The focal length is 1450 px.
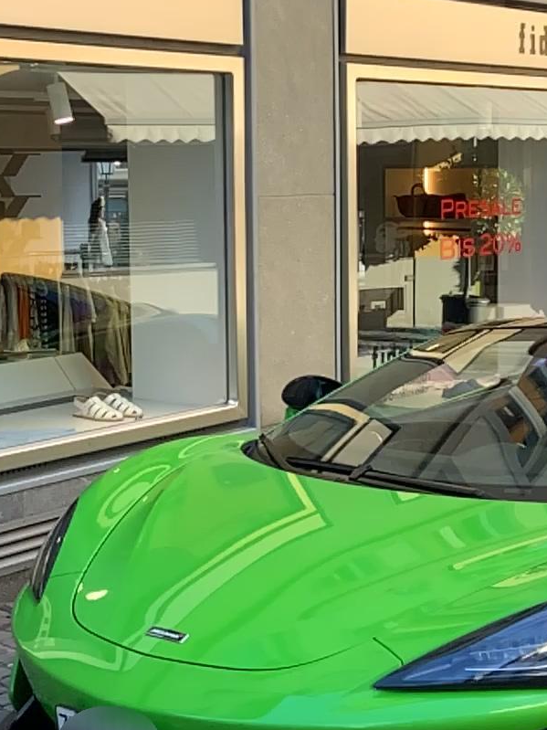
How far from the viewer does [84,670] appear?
10.5 feet

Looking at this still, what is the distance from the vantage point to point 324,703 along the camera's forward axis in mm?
2865

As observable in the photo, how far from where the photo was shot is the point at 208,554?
3.44 meters

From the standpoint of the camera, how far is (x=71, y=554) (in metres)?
3.74

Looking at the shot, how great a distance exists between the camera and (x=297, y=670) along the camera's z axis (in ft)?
9.70

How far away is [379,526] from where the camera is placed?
3.39 meters
